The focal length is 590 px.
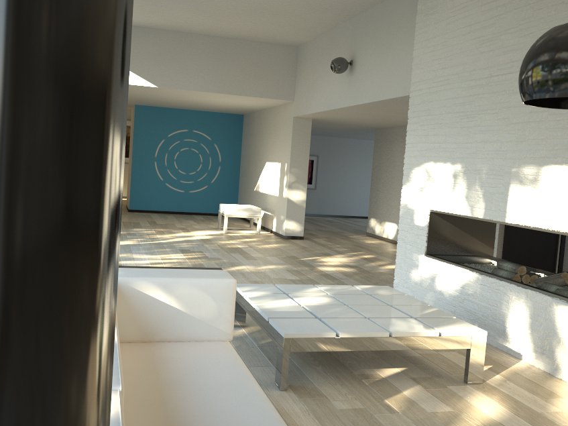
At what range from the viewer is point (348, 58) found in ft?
24.3

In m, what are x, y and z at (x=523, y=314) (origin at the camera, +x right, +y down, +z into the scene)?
(1.58, 0.67, 4.01)

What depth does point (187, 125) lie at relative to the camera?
12.3 meters

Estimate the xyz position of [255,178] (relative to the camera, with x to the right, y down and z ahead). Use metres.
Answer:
(-0.56, -0.66, 11.49)

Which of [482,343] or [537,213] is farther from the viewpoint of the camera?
[537,213]

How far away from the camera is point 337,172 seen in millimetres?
14579

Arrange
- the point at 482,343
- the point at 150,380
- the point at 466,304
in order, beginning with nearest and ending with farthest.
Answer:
the point at 150,380, the point at 482,343, the point at 466,304

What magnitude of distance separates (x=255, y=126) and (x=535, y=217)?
8.17 meters

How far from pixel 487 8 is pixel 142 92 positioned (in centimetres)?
643

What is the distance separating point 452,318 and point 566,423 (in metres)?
0.89

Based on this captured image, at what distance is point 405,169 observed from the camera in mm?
5602

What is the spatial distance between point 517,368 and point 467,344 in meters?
0.63

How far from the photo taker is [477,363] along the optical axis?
3.46m

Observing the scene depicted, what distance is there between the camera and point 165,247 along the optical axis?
769 cm

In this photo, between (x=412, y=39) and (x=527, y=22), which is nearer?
(x=527, y=22)

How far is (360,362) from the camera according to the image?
12.1 feet

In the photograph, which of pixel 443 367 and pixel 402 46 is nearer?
pixel 443 367

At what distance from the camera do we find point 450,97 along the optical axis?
16.2ft

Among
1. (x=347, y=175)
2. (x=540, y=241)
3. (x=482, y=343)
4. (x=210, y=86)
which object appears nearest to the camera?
(x=482, y=343)

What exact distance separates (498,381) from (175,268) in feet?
6.70

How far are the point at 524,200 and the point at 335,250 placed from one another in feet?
15.5

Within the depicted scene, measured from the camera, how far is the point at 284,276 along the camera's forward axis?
632cm

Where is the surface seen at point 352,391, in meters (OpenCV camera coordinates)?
(0.36, 0.95, 3.19)
